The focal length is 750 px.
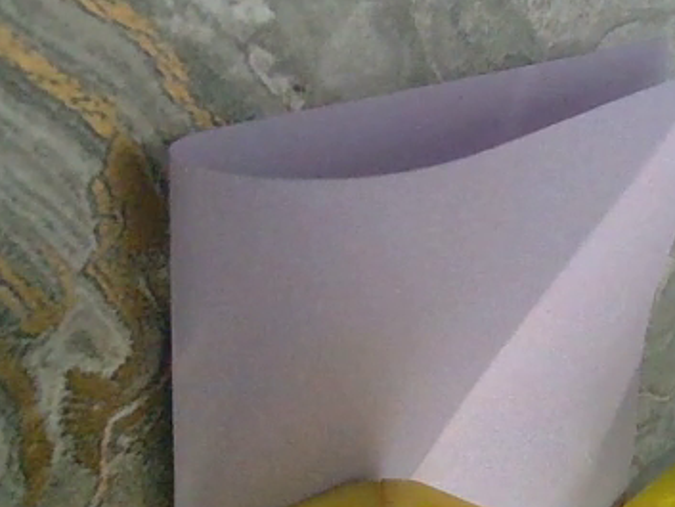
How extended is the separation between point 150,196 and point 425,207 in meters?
0.035

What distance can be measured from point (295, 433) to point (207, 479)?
0.037ft

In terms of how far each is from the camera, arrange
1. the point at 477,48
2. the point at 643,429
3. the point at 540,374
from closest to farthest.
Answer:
the point at 477,48 < the point at 540,374 < the point at 643,429

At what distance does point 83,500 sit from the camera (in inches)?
2.63

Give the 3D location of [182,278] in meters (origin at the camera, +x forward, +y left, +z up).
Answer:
(0.067, 0.014, -0.002)

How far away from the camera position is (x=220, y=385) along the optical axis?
0.073 metres

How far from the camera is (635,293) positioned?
133 millimetres

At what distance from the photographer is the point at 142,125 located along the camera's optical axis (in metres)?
0.062

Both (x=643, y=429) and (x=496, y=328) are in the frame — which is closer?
(x=496, y=328)

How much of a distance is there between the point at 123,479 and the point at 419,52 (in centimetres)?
5.3

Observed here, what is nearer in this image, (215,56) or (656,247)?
(215,56)

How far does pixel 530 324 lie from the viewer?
0.361ft

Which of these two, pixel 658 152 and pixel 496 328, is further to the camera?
pixel 658 152

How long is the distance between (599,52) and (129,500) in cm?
8.5

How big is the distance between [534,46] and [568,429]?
0.067 meters

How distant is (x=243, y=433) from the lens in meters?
0.077

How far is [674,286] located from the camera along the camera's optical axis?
145 mm

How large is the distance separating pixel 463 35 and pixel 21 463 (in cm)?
6.3

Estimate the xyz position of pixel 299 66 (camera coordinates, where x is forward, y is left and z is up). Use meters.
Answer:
(0.071, 0.004, 0.018)

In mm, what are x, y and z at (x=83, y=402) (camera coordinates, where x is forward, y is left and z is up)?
(64, 22, -13)

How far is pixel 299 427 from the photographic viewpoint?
3.24 inches

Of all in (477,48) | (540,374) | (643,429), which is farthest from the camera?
(643,429)

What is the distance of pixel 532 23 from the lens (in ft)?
0.309
